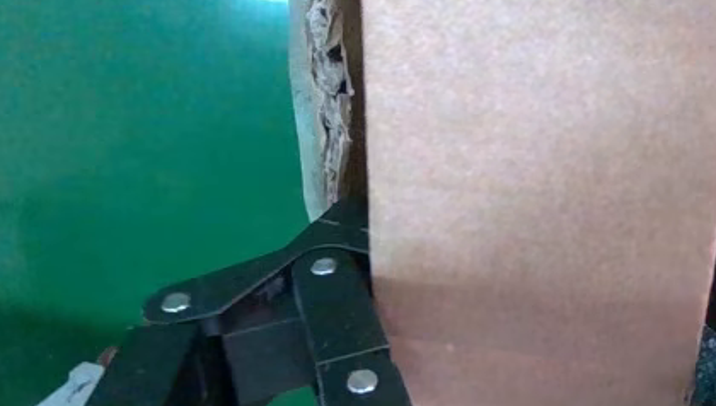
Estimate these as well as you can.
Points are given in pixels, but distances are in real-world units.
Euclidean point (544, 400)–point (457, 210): 3.7 cm
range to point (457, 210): 11.9 cm
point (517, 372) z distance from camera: 12.6 cm
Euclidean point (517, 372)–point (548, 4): 6.2 cm
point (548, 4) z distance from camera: 10.4 cm
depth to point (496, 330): 12.4 cm
